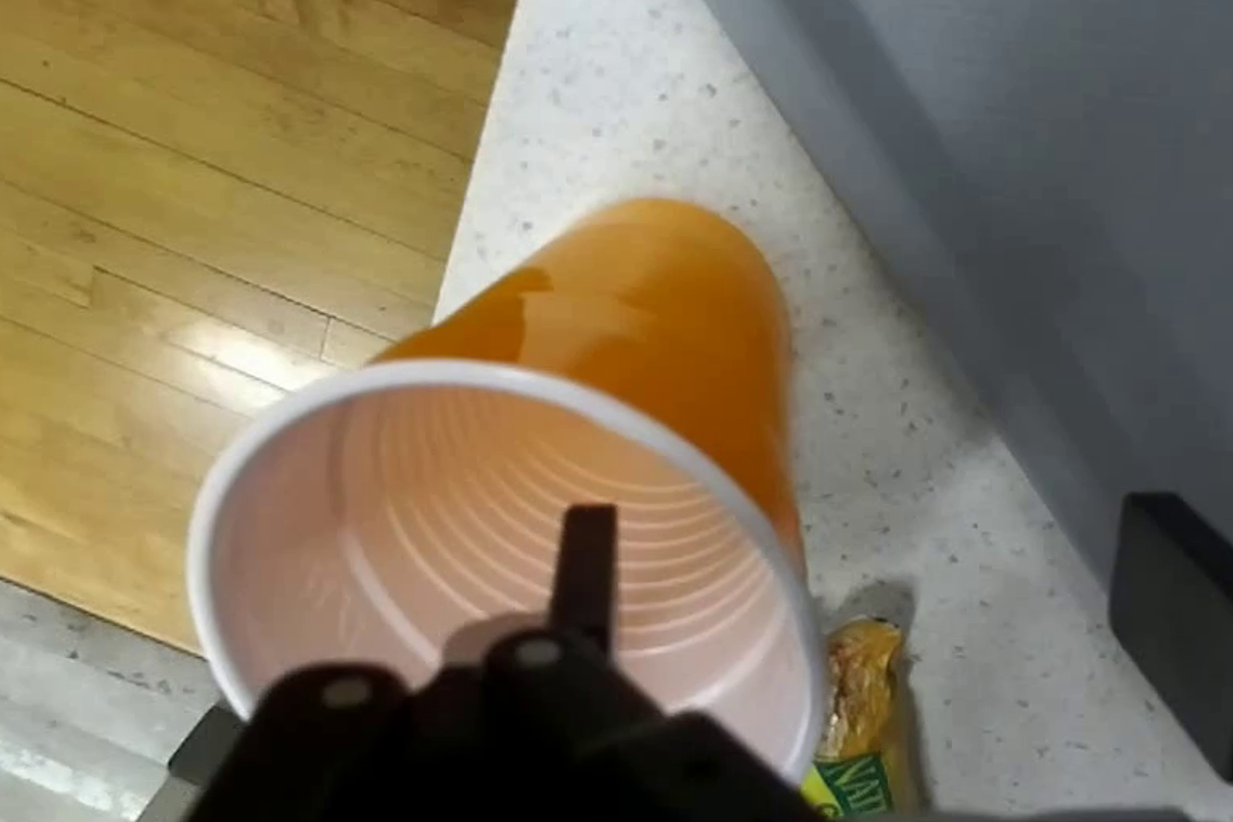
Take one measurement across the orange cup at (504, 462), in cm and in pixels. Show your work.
Real size ≈ 7.2 cm
Opposite edges: (244, 432), (792, 497)
Size in the image = √((792 - 244)² + (497 - 432)²) = 552 px
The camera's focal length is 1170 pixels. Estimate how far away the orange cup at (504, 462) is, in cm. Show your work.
Depth = focal length · real size / size in the image = 1170 · 7.2 / 552 = 15.3 cm
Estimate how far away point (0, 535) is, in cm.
155.5
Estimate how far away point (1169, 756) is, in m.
0.297
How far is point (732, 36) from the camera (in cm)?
21.5
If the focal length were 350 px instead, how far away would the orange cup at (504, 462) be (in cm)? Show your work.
Depth = focal length · real size / size in the image = 350 · 7.2 / 552 = 4.6 cm
